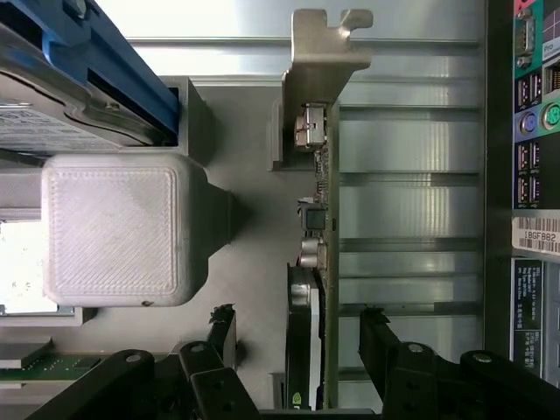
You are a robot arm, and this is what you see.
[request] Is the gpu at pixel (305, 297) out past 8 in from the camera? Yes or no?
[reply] no
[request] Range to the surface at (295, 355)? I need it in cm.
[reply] I'd say 12.8 cm.
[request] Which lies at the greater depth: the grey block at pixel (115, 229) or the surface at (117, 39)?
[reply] The surface at (117, 39) is more distant.
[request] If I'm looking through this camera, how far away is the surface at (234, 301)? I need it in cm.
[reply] The surface at (234, 301) sits about 20.4 cm away.
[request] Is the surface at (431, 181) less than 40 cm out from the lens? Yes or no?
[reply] yes
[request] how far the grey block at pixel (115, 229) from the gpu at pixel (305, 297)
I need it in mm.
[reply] That's roughly 85 mm.
